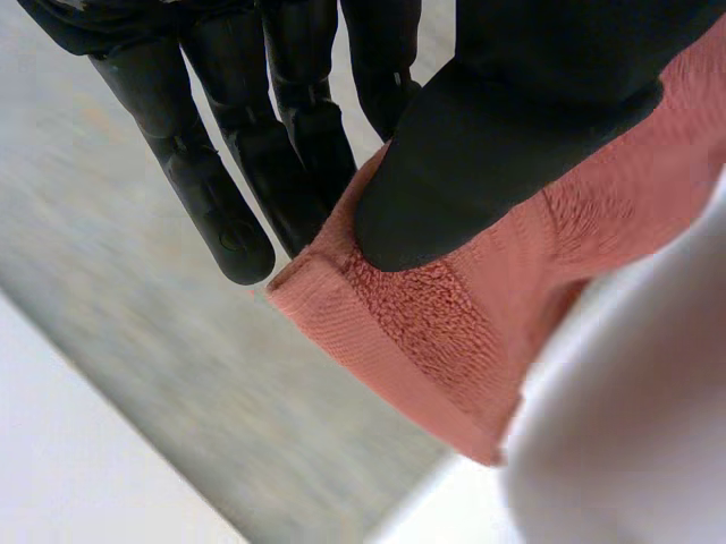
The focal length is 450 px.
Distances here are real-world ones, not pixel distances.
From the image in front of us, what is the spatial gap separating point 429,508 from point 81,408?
40.0cm

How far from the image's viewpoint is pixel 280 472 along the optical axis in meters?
0.523

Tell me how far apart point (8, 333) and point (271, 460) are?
12.74 inches

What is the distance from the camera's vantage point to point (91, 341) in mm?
533

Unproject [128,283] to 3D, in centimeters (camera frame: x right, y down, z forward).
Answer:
(-28.5, 1.0, 53.6)

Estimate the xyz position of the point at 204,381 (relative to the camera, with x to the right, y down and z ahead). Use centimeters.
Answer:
(-19.0, 12.6, 52.9)

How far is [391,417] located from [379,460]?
5.2 cm

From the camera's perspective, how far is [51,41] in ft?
1.835

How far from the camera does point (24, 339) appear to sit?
493mm

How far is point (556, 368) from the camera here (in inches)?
21.03

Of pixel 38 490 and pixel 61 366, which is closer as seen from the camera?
pixel 38 490

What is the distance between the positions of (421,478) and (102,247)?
474 millimetres

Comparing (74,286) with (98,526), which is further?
(74,286)

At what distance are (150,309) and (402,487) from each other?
368 millimetres

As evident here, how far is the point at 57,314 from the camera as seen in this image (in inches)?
21.09

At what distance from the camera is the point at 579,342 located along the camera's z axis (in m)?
0.533

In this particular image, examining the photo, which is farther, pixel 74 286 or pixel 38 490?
pixel 74 286

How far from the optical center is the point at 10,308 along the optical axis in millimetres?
521

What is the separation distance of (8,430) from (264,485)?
26.4 centimetres

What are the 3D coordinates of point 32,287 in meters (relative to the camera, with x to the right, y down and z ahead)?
(-0.405, 0.014, 0.538)

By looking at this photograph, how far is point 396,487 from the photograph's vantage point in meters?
0.521
